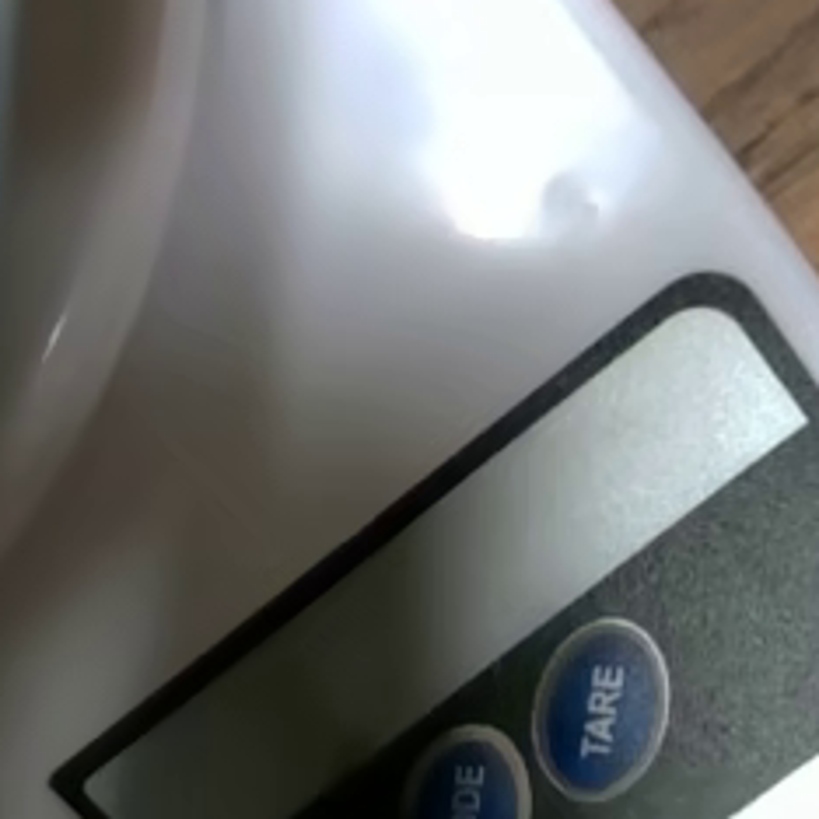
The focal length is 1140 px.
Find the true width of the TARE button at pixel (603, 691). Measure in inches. roughly 0.4 in
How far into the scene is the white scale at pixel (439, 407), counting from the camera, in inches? I'd say 3.5 in.
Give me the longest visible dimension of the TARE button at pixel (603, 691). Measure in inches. 0.6 in end to end.
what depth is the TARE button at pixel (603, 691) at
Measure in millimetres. Approximately 93 mm.
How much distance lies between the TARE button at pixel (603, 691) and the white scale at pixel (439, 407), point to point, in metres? Approximately 0.027 m.
